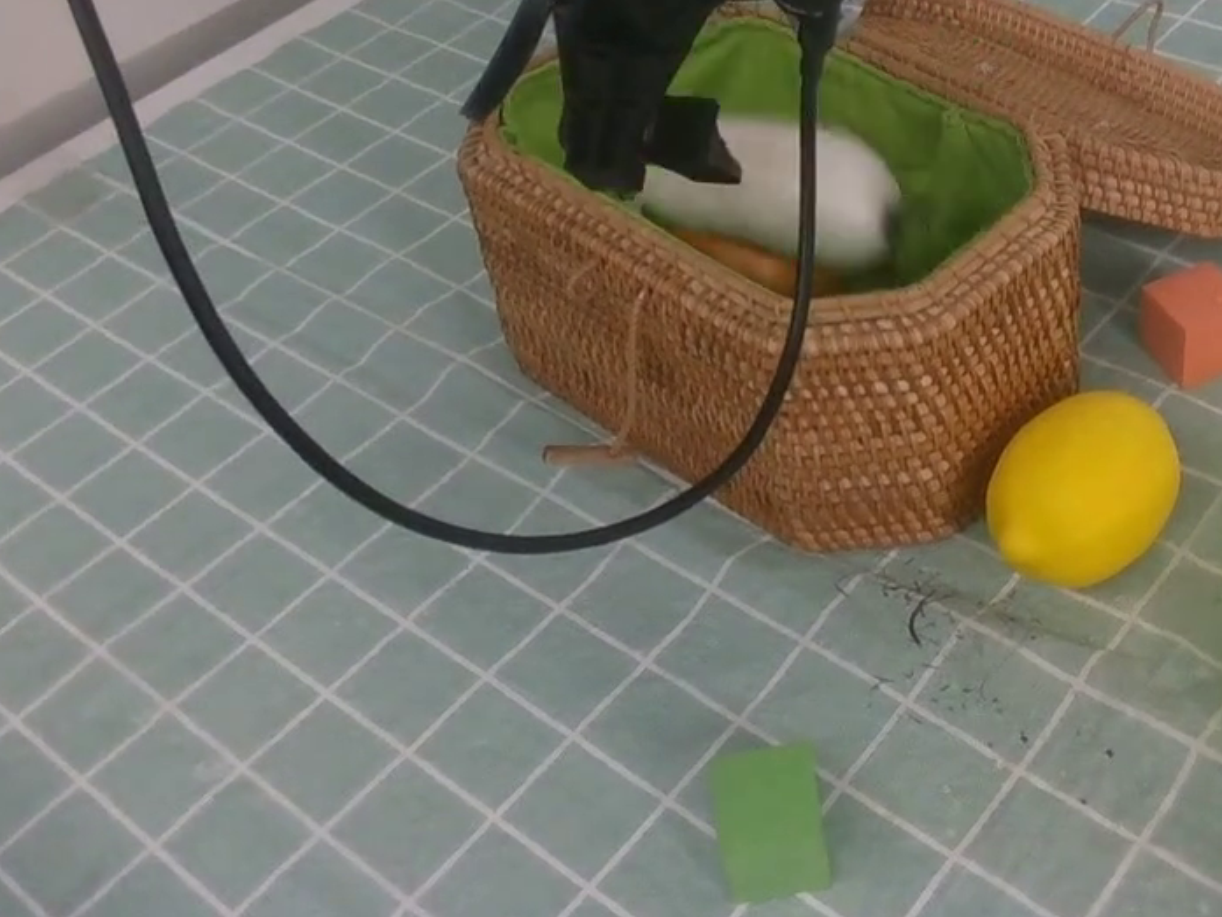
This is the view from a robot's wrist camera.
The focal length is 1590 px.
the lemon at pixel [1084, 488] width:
8.0 cm
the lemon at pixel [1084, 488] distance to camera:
58.8 cm
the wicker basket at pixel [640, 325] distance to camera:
62.5 cm
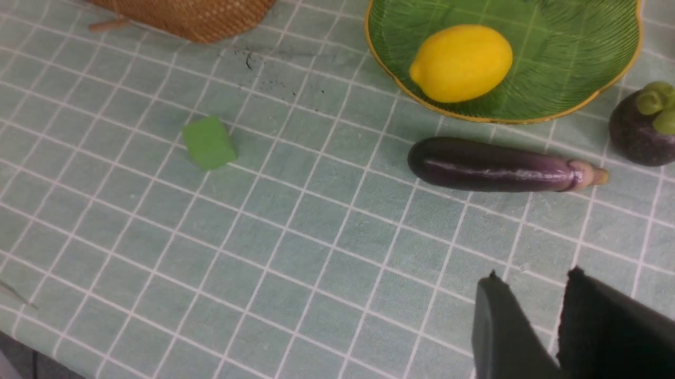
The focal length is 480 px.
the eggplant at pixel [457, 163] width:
3.7 cm
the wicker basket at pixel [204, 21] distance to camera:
49.1 cm
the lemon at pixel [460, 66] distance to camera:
39.1 cm
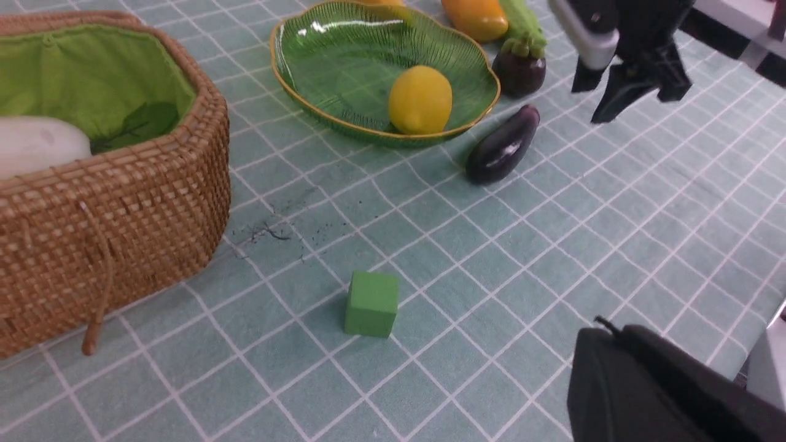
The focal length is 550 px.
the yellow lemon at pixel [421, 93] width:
6.3 cm
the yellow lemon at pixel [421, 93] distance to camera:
54.0 cm
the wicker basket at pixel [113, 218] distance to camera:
32.9 cm
